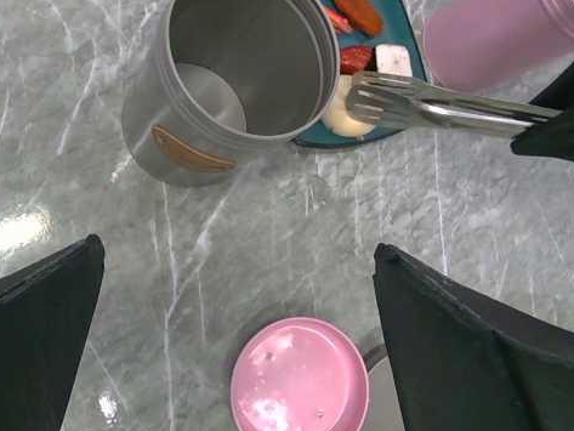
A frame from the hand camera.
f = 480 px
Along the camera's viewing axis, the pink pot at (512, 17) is 16.8 inches out.
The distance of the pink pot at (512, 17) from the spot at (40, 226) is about 17.0 inches.
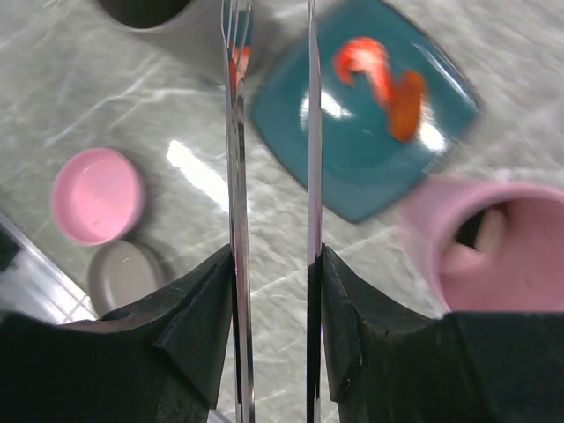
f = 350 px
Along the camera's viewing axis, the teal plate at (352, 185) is 14.1 inches out.
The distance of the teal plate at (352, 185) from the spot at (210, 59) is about 7.1 inches.
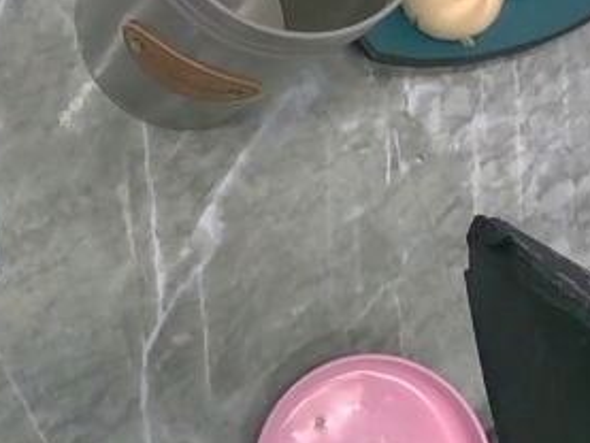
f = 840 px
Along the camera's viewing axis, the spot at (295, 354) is 16.4 inches out.
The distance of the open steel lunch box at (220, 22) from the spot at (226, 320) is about 7.1 inches.
